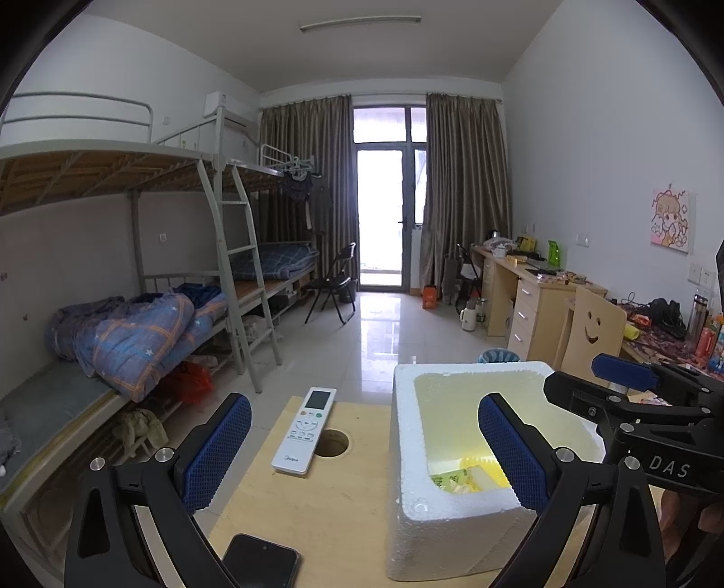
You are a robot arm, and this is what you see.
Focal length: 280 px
- spatial distance the spot at pixel [437, 262] to the spot at pixel [223, 189] (metres): 2.58
- the spot at pixel [172, 331] to the spot at pixel [239, 92] dist (metres): 3.30
- Euclidean distance the spot at pixel [331, 121] to the spot at pixel [537, 220] (metres): 2.70
- the spot at pixel [537, 220] depth value (metres): 2.27
